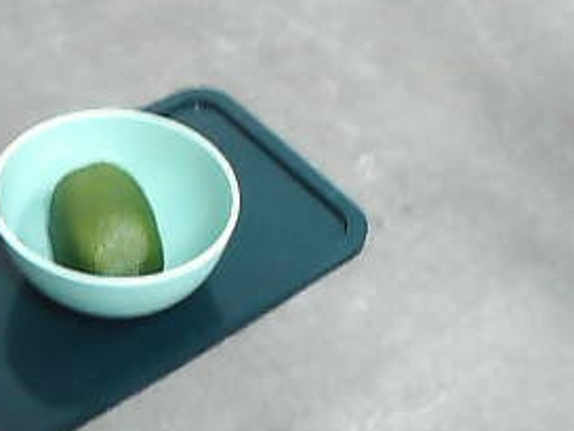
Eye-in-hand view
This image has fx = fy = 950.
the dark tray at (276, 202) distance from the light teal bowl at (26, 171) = 146 mm
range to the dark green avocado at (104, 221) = 470 mm
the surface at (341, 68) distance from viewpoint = 671 mm
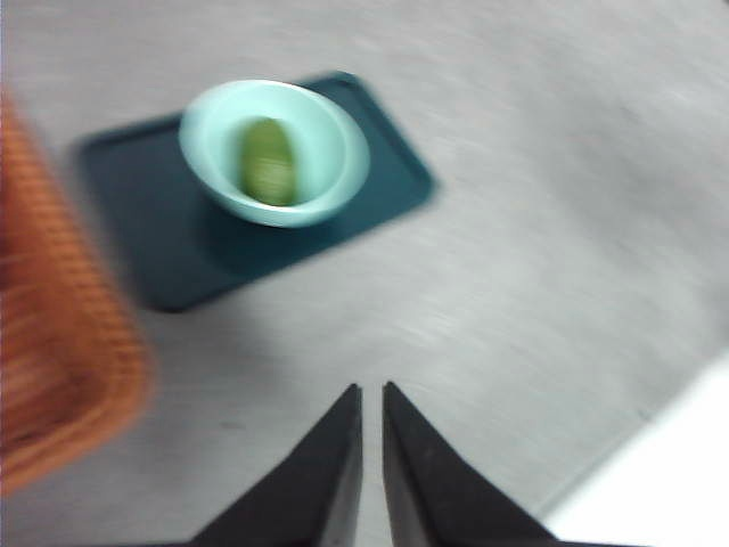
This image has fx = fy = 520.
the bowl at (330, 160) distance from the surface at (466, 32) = 301 mm
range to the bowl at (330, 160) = 421 mm
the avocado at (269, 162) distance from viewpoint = 382 mm
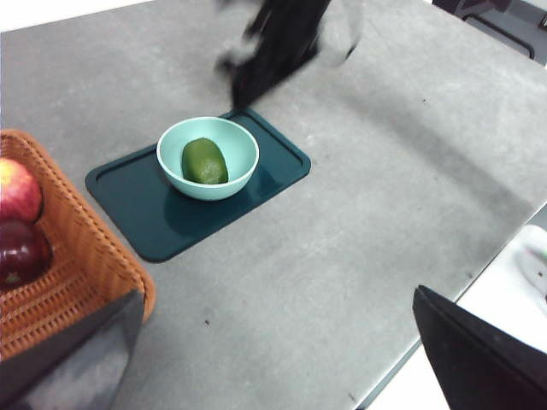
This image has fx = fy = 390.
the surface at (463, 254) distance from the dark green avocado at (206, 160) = 344 mm
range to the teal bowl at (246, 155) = 500 mm
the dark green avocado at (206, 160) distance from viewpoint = 468 mm
